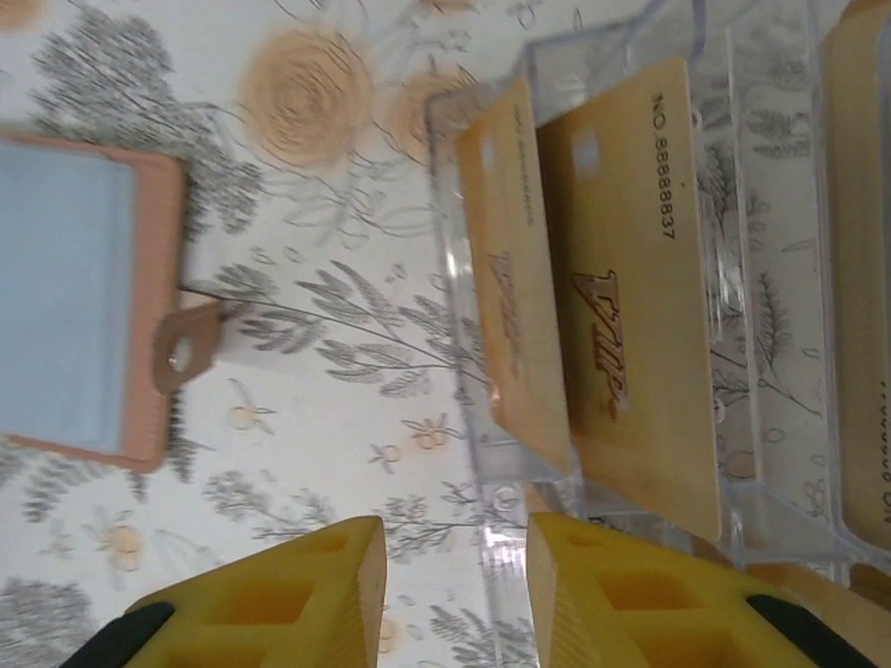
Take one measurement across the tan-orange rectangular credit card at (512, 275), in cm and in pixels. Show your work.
Real size ≈ 8.3 cm
Edge pixels: (491, 105), (535, 451)
Size in the image = sqrt((535 - 491)^2 + (451 - 105)^2) = 349 px
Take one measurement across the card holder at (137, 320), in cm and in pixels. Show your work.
Real size ≈ 10.8 cm
Edge pixels: (110, 148), (110, 464)
Size in the image = 464 - 148 = 316 px
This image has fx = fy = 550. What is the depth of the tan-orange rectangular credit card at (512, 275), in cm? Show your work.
Distance = focal length * real size / size in the image = 550 * 8.3 / 349 = 13.1 cm
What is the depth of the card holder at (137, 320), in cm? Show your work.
Distance = focal length * real size / size in the image = 550 * 10.8 / 316 = 18.8 cm
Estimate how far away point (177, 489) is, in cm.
18.9
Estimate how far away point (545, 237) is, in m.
0.111
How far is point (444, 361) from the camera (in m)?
0.171
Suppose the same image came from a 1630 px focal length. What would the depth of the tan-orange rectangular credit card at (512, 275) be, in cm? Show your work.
Distance = focal length * real size / size in the image = 1630 * 8.3 / 349 = 38.8 cm
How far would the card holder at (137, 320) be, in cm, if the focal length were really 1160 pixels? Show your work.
Distance = focal length * real size / size in the image = 1160 * 10.8 / 316 = 39.6 cm
